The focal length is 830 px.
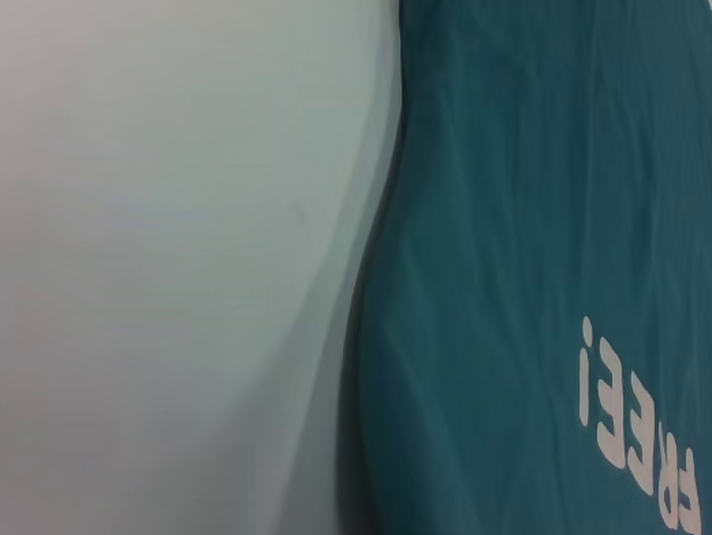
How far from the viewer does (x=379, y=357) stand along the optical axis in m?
0.214

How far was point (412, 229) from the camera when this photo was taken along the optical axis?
0.237 metres

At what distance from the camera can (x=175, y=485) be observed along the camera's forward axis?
16.0 centimetres

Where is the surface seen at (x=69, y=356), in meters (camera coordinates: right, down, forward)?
(-0.050, 0.015, 0.145)

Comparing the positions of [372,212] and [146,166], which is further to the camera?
[372,212]

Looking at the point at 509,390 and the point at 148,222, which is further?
the point at 509,390

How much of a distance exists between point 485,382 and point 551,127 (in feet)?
0.477

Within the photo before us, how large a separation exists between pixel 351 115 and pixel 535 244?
0.386 ft

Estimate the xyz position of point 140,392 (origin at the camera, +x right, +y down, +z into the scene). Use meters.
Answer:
(-0.040, 0.023, 0.156)

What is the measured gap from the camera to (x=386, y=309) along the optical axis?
0.725 ft

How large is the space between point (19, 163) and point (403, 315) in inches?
4.45

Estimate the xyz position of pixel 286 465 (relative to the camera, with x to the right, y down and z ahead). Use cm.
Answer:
(-1.6, 4.5, 18.8)

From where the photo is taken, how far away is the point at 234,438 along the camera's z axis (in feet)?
0.577

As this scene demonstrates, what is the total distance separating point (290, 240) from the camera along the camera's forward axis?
203mm

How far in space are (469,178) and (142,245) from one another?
145 mm

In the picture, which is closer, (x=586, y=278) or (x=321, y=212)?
(x=321, y=212)

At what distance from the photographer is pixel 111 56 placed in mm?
164

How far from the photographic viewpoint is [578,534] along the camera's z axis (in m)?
0.312

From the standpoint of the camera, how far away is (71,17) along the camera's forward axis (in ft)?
0.517

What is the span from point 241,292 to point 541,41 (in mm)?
244

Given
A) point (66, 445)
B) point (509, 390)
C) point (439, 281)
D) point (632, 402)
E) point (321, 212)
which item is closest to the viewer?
point (66, 445)

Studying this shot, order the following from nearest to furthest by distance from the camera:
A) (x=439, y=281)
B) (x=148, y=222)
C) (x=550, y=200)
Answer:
(x=148, y=222) < (x=439, y=281) < (x=550, y=200)

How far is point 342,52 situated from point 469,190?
0.227 ft
